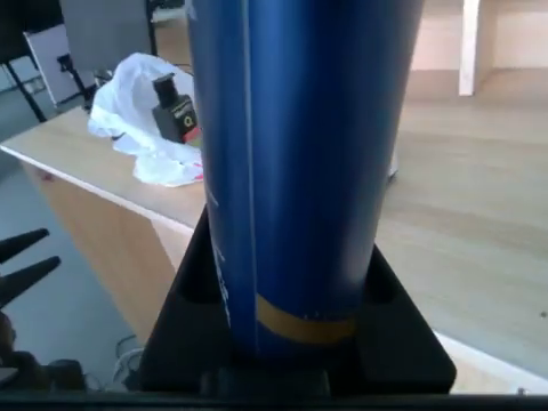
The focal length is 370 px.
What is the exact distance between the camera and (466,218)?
0.334 m

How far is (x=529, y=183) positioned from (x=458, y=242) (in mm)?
103

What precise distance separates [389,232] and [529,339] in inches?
5.13

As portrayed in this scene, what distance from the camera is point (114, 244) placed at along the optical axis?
1342 mm

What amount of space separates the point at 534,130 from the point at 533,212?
0.474 feet

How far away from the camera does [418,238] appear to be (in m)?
0.328

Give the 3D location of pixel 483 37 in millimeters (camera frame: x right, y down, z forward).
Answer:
(279, -225, 520)

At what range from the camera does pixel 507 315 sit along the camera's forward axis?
25.5cm

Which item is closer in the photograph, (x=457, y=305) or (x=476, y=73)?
(x=457, y=305)

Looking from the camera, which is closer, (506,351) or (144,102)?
(506,351)

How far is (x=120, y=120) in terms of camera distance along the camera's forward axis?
50.5 centimetres

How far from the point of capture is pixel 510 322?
0.824 ft

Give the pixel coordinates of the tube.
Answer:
[300, 160]

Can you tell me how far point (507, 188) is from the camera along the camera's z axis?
1.161ft

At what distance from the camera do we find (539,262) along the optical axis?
0.928 feet

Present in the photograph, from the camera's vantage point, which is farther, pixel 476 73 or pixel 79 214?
pixel 79 214

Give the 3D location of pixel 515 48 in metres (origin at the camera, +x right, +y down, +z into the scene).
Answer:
(0.330, -0.216, 0.536)

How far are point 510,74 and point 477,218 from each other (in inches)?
12.60
